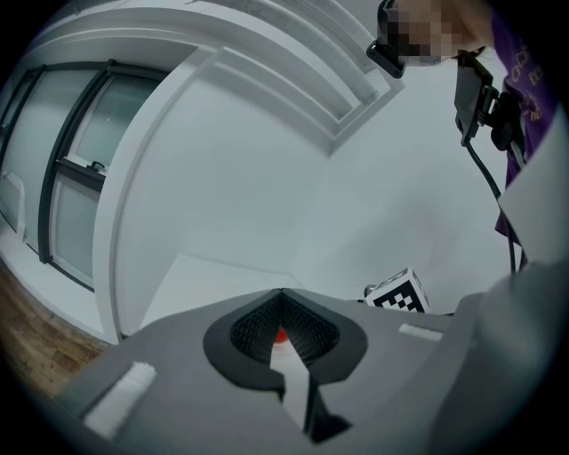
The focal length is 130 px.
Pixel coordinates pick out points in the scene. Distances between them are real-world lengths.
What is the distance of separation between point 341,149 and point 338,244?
61.4cm

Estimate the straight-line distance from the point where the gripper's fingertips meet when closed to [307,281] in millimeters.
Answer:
621

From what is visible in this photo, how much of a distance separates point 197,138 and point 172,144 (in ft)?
0.379

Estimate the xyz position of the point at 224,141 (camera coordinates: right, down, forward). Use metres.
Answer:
(-0.271, -0.385, 0.523)

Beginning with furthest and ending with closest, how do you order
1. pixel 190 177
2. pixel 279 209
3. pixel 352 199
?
pixel 279 209
pixel 352 199
pixel 190 177

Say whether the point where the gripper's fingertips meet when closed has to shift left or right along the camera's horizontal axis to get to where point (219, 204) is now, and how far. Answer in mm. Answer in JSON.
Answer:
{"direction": "left", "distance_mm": 295}

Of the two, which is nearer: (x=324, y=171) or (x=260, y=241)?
(x=260, y=241)

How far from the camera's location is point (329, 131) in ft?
2.658

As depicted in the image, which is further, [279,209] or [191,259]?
[279,209]

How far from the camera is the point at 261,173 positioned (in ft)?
2.072

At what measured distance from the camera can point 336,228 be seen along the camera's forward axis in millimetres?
635

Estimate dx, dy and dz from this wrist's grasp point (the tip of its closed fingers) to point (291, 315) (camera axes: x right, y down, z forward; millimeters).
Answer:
(-3, 14, -19)

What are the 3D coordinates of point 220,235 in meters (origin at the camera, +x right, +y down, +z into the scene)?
(-0.291, 0.041, 0.576)

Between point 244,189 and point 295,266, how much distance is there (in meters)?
0.510

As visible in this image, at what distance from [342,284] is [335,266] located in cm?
9.0

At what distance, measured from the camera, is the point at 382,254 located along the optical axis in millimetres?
431

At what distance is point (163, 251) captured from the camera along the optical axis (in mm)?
458

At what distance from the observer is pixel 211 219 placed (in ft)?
1.798

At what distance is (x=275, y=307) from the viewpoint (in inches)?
3.76

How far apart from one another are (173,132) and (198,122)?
0.120 meters

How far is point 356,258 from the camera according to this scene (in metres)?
0.509

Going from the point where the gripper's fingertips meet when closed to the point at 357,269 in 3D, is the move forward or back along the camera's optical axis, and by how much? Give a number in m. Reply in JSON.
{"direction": "forward", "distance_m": 0.380}

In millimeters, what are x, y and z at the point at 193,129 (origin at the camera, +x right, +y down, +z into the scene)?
(-398, -427, 447)

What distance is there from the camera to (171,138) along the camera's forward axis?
409 millimetres

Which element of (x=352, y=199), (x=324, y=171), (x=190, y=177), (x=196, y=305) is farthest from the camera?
(x=324, y=171)

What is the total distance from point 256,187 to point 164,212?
16.85 inches

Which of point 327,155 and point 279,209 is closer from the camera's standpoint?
point 279,209
